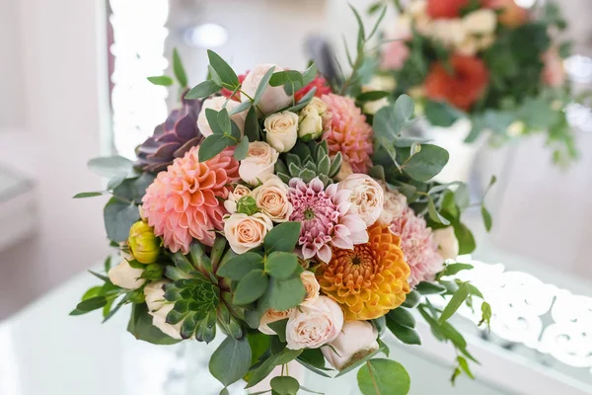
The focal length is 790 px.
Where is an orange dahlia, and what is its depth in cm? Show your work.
Pixel: (367, 276)
Edges: (336, 301), (400, 248)
Apparent size = √((400 - 336)² + (301 - 248)²) = 83 px
Actual size ≈ 7.0 cm
Distance from the camera = focal length × actual size / apparent size = 790 × 7.0 / 83 = 66.6 cm
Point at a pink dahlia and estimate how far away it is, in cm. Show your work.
Pixel: (190, 198)
Edges: (162, 236), (228, 149)
Apparent size = √((228 - 162)² + (236 - 149)²) = 109 px
Actual size ≈ 9.3 cm
Distance from the camera = focal length × actual size / apparent size = 790 × 9.3 / 109 = 67.4 cm
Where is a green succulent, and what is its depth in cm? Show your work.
Pixel: (201, 293)
Edges: (193, 243), (209, 341)
Apparent size = √((209 - 193)² + (341 - 243)²) = 99 px
Actual size ≈ 8.4 cm
Distance from the camera = focal length × actual size / apparent size = 790 × 8.4 / 99 = 67.0 cm
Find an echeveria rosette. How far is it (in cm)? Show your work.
Pixel: (171, 138)
Edges: (143, 170), (200, 101)
Apparent size = √((200 - 143)² + (170 - 101)²) = 89 px
Actual size ≈ 8.4 cm
Distance from the camera = focal length × actual size / apparent size = 790 × 8.4 / 89 = 74.6 cm
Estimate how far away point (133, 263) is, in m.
0.702
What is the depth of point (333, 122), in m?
0.712
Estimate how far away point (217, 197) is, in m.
0.681
